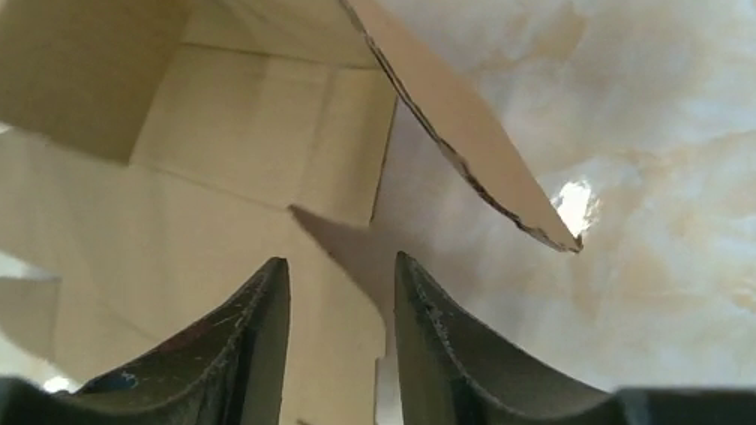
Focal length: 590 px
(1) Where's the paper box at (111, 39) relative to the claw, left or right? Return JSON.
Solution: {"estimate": "left"}
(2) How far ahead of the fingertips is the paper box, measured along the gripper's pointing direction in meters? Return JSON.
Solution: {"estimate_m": 0.026}
